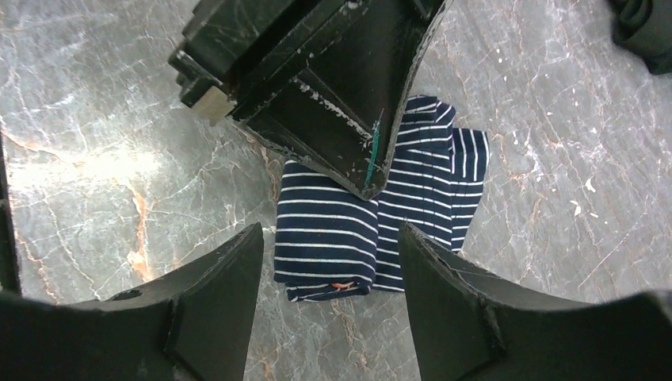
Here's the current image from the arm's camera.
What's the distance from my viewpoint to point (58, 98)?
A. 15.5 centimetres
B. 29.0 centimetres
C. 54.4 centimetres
A.
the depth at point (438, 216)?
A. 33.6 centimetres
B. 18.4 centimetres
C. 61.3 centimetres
B.
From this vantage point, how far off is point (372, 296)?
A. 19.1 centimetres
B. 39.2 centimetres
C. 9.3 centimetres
A.
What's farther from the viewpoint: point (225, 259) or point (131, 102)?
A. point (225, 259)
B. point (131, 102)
B.
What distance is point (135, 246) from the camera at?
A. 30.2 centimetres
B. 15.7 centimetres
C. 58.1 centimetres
B.
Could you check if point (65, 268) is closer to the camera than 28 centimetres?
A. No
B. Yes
B.
